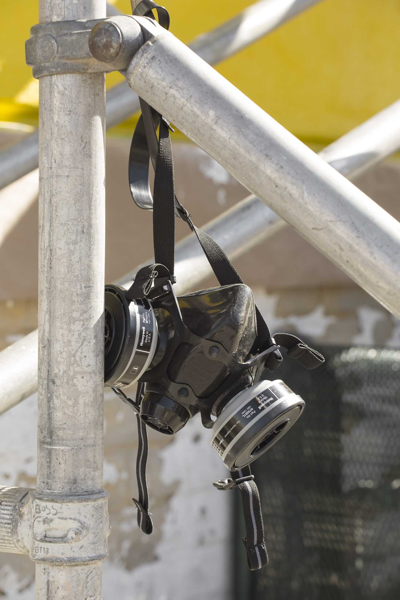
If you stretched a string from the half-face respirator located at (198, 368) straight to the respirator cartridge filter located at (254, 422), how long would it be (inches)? That's roughly 2.4 in.
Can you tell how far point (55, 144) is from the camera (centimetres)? The depth is 64.5 cm.
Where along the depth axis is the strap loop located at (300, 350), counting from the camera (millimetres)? Approximately 750 mm.
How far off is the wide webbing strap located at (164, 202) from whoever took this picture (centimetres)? Approximately 68.6 cm.
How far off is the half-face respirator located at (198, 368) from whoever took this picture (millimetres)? Around 719 mm.
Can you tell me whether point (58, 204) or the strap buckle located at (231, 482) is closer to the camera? Point (58, 204) is the nearer one.
